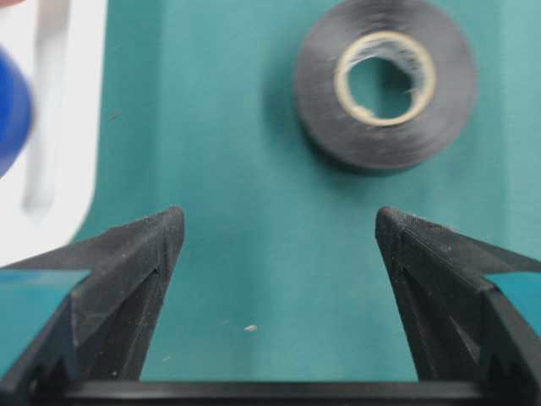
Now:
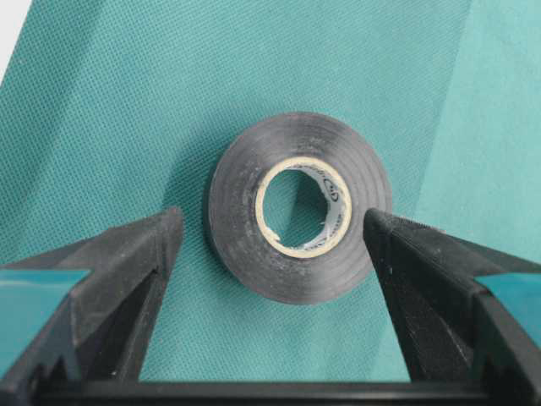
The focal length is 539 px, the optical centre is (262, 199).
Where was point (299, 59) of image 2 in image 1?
out of view
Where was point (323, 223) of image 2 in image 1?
[409, 91]
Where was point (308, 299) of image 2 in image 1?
[417, 157]
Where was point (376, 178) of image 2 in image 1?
[445, 28]
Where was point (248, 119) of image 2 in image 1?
[310, 26]
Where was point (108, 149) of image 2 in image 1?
[198, 92]
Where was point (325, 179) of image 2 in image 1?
[397, 51]
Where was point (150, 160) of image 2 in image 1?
[235, 90]
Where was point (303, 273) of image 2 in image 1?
[403, 137]
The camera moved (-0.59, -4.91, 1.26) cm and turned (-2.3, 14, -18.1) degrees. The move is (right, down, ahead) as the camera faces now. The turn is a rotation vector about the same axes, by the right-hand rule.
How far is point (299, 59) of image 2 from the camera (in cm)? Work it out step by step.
Same point in image 1: out of view, so can't triangulate
Depth by eye ≈ 21.8 cm
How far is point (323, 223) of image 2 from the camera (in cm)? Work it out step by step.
Same point in image 1: (409, 91)
Lens distortion: small
With the camera's turn undone = (409, 91) rotated by (2.3, -14, 18.1) degrees = (305, 103)
Parallax in y = 103 − 223 = -120 px
Pixels from centre = 103 − 199 = -96 px
Depth = (focal length × move down − pixels from centre × move ahead) / parallax = (539 × (-4.91) − (-96) × 1.26) / (-120) = (-2646.49 − (-120.96)) / (-120) = -2525.53 / (-120) = 21.0 cm
